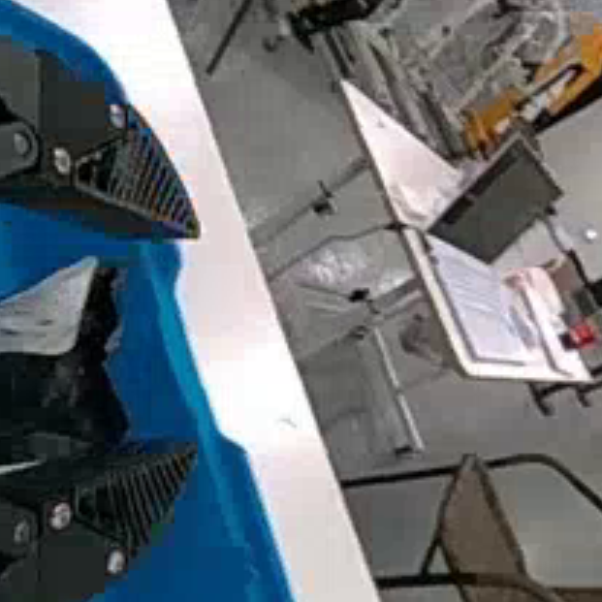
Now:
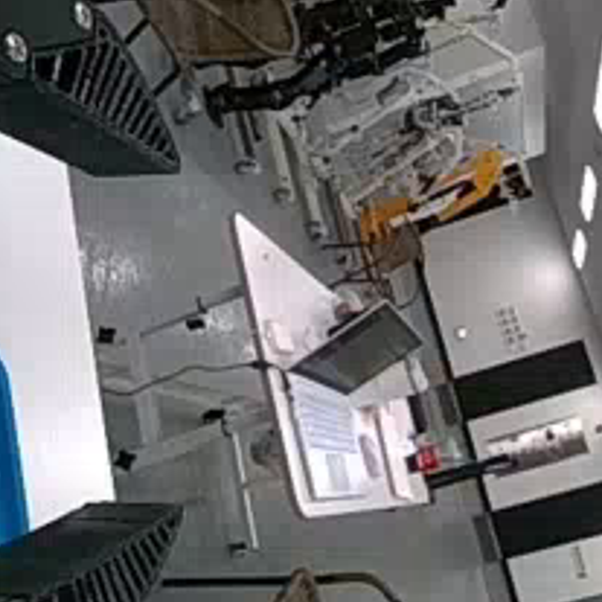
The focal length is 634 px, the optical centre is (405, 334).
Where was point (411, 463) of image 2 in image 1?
[565, 341]
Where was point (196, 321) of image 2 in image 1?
[323, 205]
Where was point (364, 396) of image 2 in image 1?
[506, 267]
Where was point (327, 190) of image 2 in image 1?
[427, 103]
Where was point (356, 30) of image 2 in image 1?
out of view
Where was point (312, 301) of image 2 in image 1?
[436, 173]
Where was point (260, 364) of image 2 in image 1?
[396, 226]
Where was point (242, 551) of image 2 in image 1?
[408, 453]
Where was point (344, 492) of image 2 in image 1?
[504, 356]
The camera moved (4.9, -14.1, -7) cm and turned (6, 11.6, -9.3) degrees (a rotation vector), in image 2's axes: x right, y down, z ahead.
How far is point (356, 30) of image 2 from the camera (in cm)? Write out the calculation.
Same point in image 1: out of view, so can't triangulate
Estimated depth: about 307.0 cm
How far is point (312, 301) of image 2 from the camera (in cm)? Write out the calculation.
Same point in image 1: (436, 173)
Lens distortion: small
Corrected for the turn = (436, 173) rotated by (-6, -11.6, 9.3) degrees = (328, 238)
Shift in y = 238 - 301 = -63 px
Pixels from centre = 238 - 334 = -96 px
Depth = (focal length * move down - pixels from centre * move ahead) / shift = (634 * (-14.1) - (-96) * (-7)) / (-63) = (-8939.4 - 672) / (-63) = -9611.4 / (-63) = 152.6 cm
